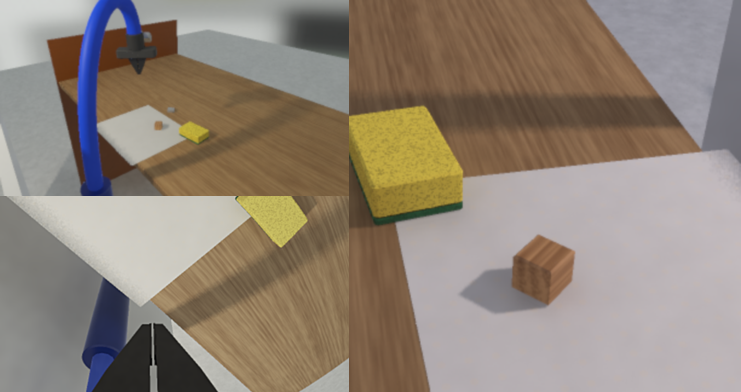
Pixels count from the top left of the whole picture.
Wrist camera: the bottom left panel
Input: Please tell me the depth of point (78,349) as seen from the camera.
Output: 26.3 in
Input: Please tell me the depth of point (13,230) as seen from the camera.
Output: 28.2 in
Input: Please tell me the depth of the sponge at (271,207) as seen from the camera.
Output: 12.9 in
